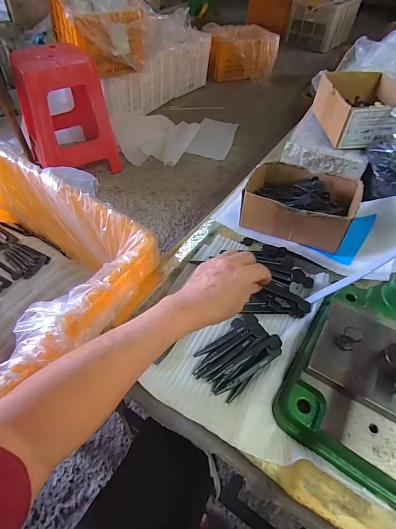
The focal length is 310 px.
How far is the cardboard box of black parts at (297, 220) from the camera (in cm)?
51.6
